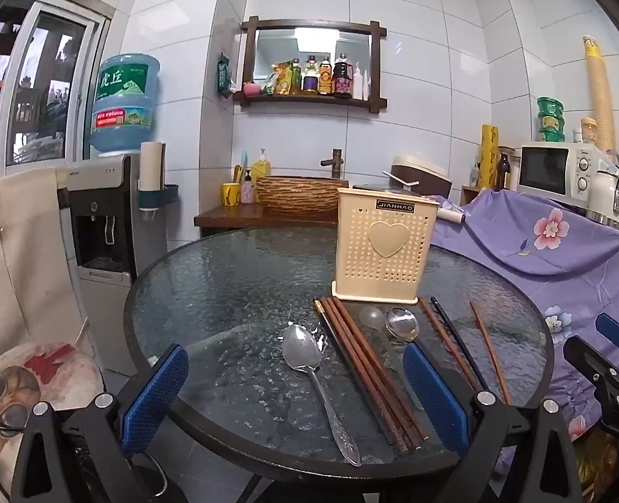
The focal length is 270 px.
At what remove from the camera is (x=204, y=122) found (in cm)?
92.4

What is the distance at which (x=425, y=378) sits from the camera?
85 mm

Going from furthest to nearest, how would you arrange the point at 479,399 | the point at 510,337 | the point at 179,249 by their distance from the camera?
the point at 179,249
the point at 510,337
the point at 479,399

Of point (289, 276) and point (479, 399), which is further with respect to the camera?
point (289, 276)

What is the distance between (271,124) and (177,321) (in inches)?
48.21

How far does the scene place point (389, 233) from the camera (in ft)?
1.144

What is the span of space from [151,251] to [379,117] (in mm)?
1248

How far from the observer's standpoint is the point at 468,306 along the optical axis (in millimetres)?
380

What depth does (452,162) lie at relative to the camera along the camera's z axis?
1288 mm

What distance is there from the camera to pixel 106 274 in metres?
0.772

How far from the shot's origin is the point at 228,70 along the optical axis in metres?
0.964

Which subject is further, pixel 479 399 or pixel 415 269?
pixel 415 269

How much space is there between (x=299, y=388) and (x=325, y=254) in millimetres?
400

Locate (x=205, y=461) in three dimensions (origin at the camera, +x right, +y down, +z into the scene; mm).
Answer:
(-343, 707, 639)

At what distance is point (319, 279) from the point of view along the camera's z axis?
0.458m

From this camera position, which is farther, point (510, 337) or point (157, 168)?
point (157, 168)

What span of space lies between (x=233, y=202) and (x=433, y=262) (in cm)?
93.5

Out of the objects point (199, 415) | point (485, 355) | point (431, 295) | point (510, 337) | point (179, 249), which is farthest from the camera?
point (179, 249)

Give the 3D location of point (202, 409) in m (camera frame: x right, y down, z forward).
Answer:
(-0.087, 0.128, 0.176)

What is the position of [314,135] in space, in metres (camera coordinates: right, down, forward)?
(0.032, -0.595, 1.280)

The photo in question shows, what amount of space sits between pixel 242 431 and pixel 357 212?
284 mm

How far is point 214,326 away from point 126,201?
27.50 inches

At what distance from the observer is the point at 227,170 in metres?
1.270
